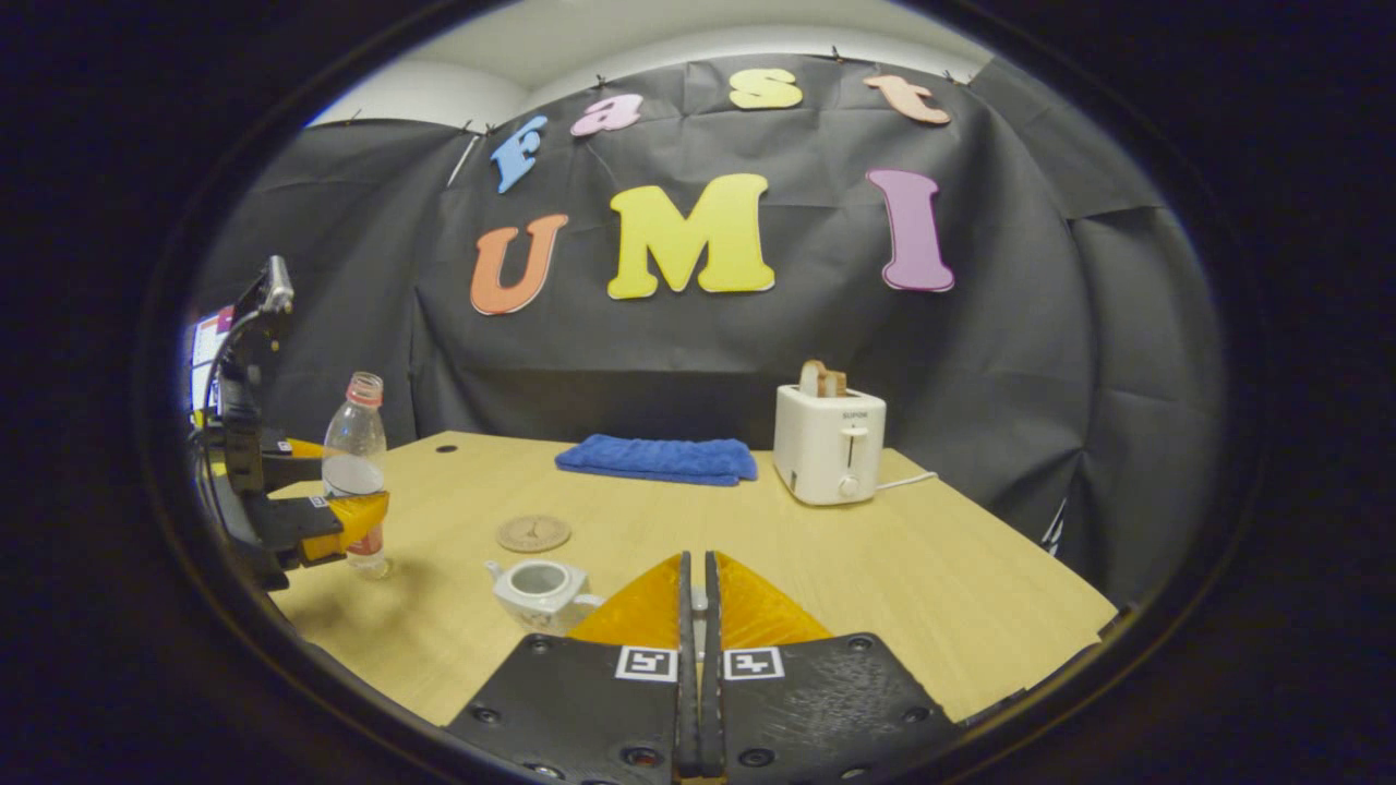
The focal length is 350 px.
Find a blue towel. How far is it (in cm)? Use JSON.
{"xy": [714, 461], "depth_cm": 62.3}
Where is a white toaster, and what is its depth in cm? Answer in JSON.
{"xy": [826, 426], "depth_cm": 43.9}
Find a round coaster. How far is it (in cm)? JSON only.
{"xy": [536, 532], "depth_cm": 36.7}
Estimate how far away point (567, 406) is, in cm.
77.5
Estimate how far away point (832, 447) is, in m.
0.440
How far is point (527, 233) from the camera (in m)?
0.769
